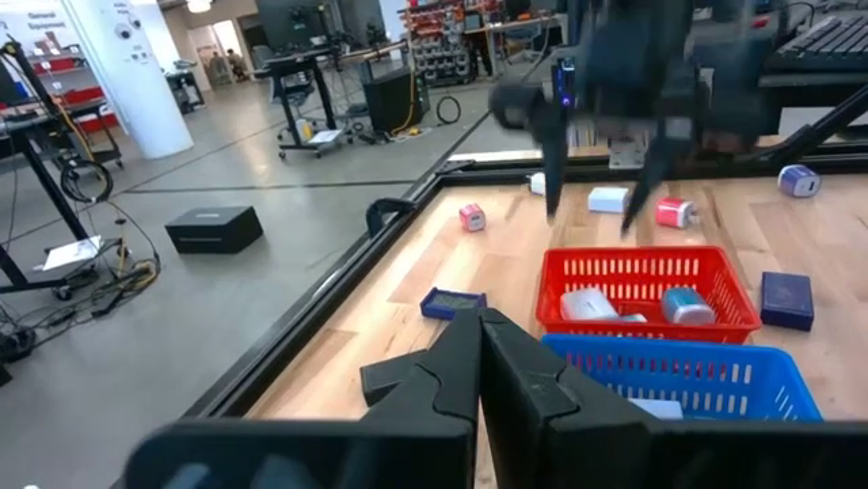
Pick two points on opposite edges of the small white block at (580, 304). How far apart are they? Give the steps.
True span: about 4.2 cm
Opposite edges: (562, 304), (610, 304)
Span in pixels = 610 - 562 = 48 px
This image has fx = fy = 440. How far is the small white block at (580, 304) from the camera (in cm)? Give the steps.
Distance = focal length * true span / span in pixels = 440 * 4.2 / 48 = 38.5 cm
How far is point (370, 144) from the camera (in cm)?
424.7
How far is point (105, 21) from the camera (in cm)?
422.3
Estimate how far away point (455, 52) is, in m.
4.836
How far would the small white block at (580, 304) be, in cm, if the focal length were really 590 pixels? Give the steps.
Distance = focal length * true span / span in pixels = 590 * 4.2 / 48 = 51.6 cm
